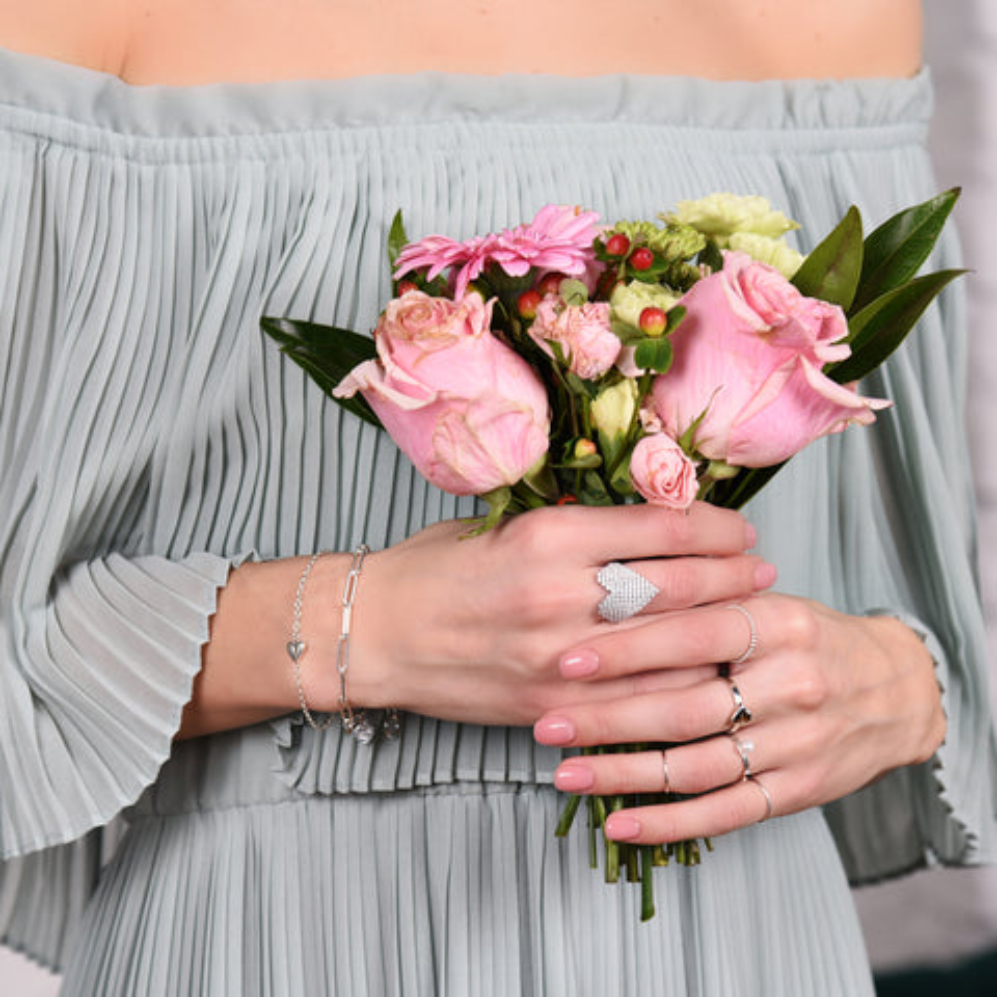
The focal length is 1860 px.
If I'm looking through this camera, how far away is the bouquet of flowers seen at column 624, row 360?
about 55.2 centimetres
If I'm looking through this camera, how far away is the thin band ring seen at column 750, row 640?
about 61.8 centimetres
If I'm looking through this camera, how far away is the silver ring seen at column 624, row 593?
about 59.3 centimetres
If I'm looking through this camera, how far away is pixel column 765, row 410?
about 54.6 centimetres
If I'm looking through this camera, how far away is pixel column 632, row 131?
about 72.4 centimetres
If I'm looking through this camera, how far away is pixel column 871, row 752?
about 68.1 centimetres
